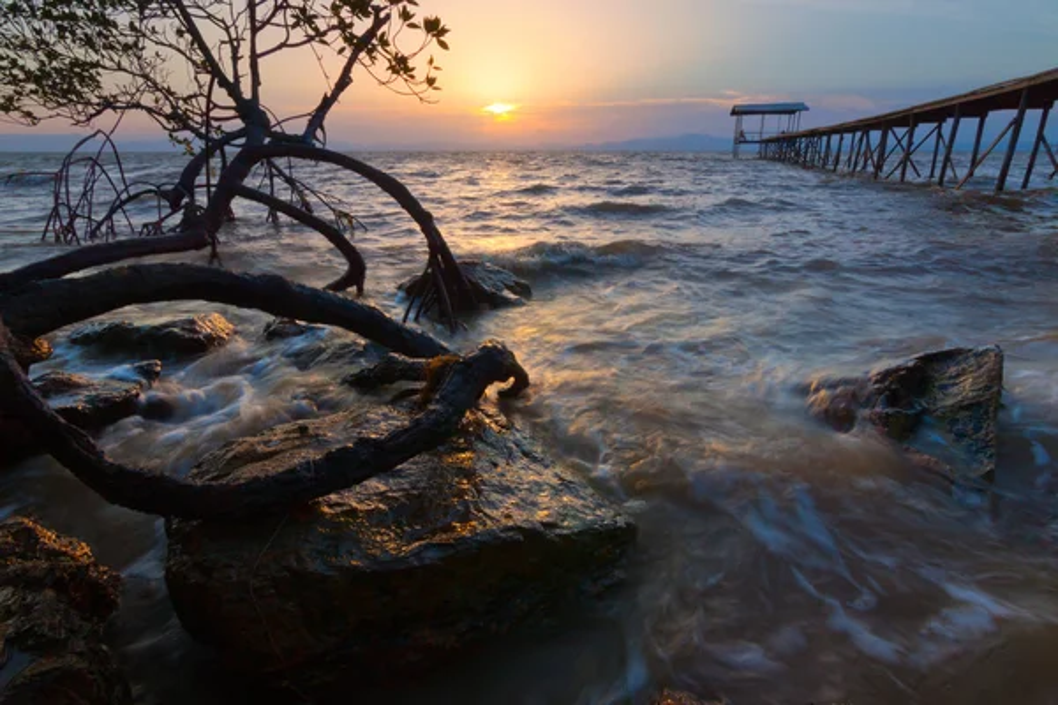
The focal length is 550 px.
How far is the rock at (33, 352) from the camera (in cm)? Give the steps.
Edges: (17, 360), (50, 342)
Actual span ≈ 15.6 cm
Span in pixels = √((50 - 17)² + (360 - 342)²) = 38 px
Distance = focal length · actual span / span in pixels = 550 · 15.6 / 38 = 225.8 cm
